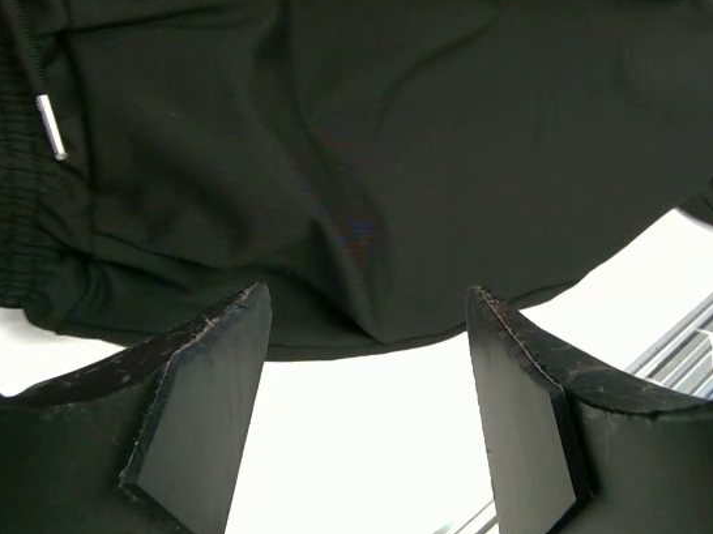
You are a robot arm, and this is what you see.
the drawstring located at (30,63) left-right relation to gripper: Left
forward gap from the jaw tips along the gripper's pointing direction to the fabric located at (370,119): 4.5in
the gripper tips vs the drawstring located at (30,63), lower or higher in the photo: Lower
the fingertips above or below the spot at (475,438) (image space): Above
